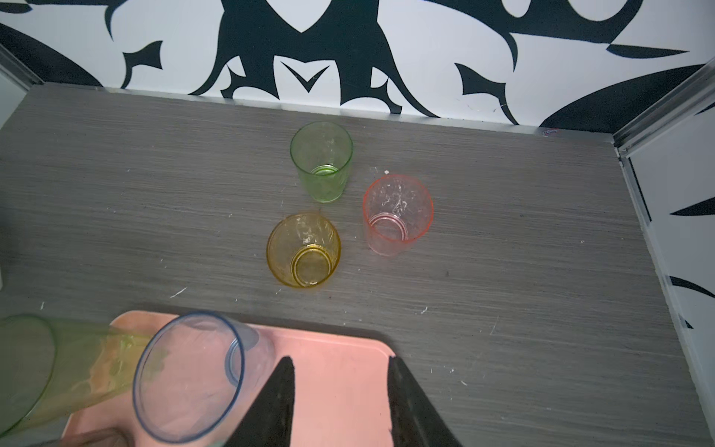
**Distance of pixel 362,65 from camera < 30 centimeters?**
no

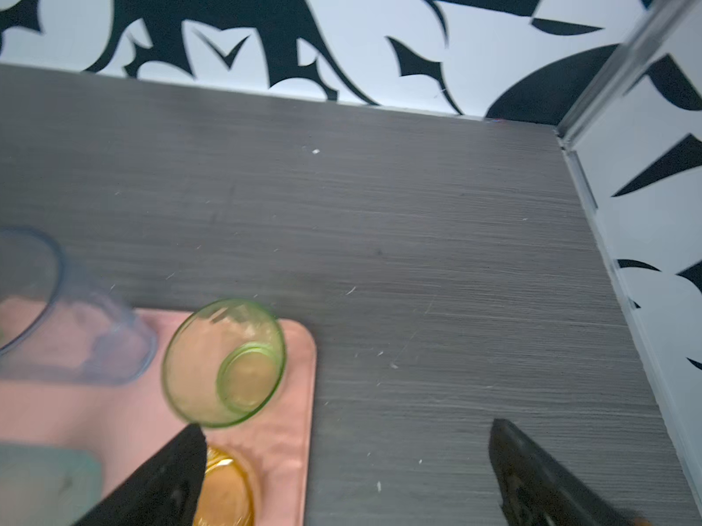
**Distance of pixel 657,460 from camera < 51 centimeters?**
yes

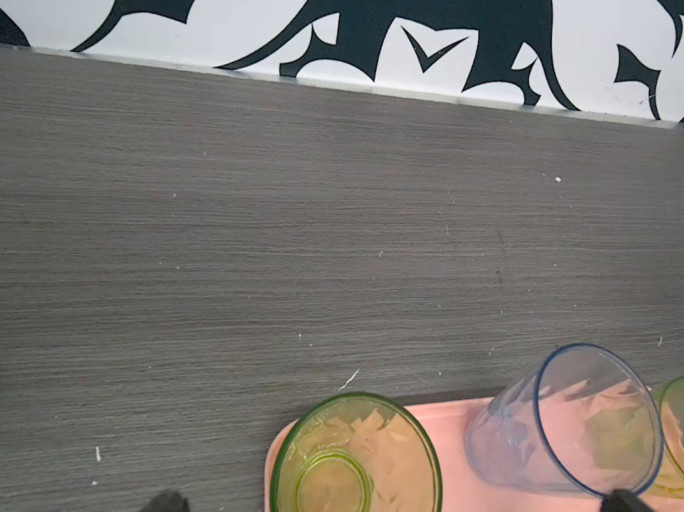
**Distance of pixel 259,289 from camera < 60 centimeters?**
yes

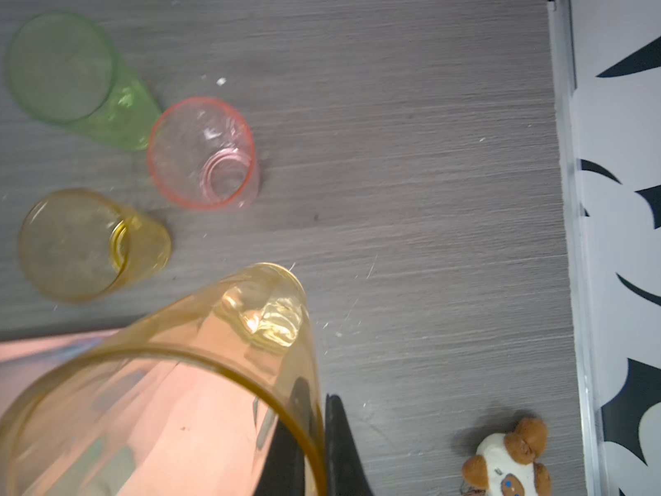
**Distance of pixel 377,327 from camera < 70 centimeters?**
yes

